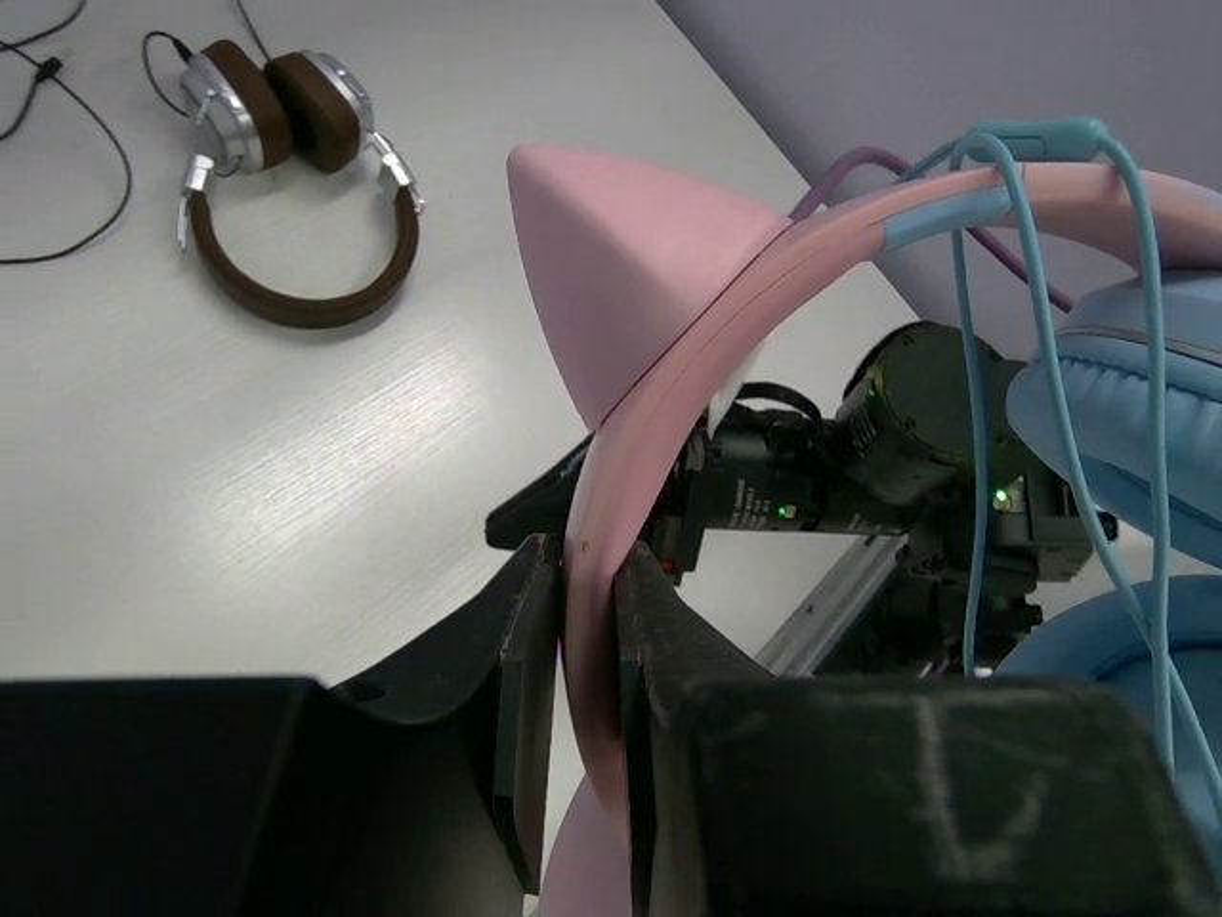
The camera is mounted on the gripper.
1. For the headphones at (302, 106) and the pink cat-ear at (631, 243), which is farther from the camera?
The headphones
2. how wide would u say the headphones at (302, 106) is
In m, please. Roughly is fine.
Around 0.15 m
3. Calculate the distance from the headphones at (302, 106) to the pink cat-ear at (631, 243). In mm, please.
Around 491 mm
